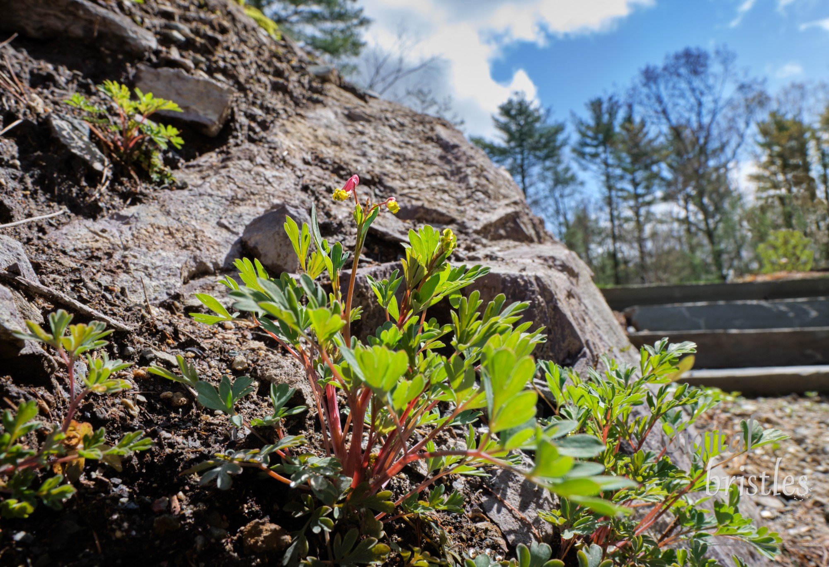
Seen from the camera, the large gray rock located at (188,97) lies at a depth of forty-four centimetres.
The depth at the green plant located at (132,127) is thirty-six centimetres.
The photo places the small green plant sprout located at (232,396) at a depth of eighteen centimetres.
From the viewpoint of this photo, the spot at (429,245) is nineteen centimetres away.
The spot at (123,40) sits forty-five centimetres from the camera.
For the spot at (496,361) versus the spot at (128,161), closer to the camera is the spot at (496,361).
